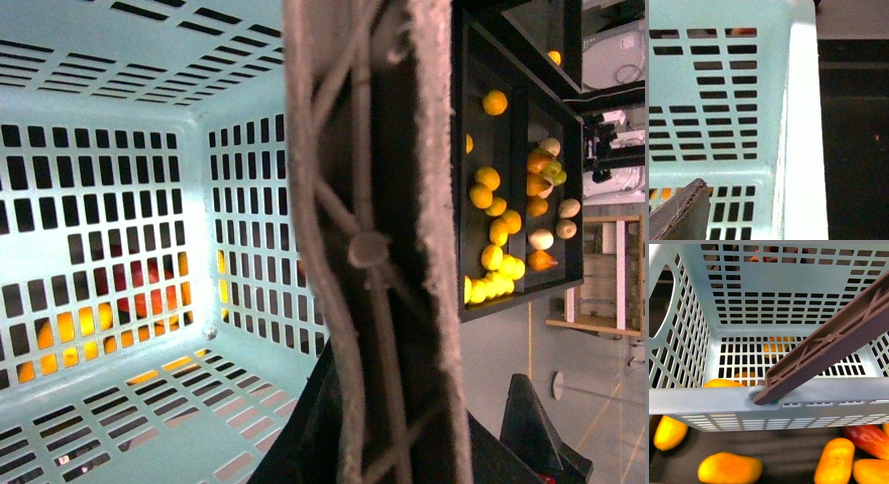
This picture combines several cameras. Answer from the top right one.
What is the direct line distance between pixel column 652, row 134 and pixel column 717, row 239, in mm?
About 115 mm

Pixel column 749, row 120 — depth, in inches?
About 14.4 in

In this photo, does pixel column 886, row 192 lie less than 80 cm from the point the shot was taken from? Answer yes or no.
Yes

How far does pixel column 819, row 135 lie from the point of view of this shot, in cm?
About 19.4 cm

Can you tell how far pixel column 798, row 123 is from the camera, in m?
About 0.200 m

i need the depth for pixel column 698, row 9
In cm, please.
About 31.3 cm

